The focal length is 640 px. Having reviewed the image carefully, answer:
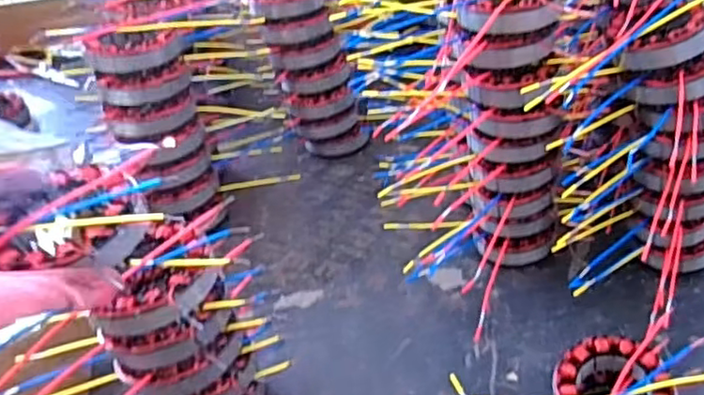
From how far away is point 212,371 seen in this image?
519 millimetres

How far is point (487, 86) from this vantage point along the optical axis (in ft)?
1.688

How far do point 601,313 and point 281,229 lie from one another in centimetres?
36.4

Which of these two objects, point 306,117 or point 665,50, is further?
point 306,117

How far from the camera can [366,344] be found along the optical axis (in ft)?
1.942

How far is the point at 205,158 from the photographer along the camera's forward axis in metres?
0.734

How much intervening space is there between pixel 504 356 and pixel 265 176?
415 millimetres

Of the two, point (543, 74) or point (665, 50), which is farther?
point (543, 74)

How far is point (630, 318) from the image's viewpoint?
55.5 cm

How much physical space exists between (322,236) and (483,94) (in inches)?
11.13

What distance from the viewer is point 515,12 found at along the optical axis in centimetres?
46.6

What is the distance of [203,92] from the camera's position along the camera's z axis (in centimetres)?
81.9

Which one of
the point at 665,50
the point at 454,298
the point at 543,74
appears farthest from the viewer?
the point at 454,298

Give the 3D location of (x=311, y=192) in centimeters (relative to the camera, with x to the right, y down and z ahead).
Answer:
(-4.3, -0.7, 80.0)

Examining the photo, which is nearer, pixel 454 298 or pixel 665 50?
pixel 665 50

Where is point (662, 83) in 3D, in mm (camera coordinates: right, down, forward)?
(247, -90, 465)

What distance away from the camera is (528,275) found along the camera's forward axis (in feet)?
2.058

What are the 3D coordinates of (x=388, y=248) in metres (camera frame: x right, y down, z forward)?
(0.043, 0.054, 0.695)

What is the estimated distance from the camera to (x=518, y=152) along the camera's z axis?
21.64 inches

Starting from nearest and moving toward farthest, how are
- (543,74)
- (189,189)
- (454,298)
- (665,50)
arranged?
(665,50) < (543,74) < (454,298) < (189,189)

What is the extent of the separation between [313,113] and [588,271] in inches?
15.77

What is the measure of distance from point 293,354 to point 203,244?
0.532 feet
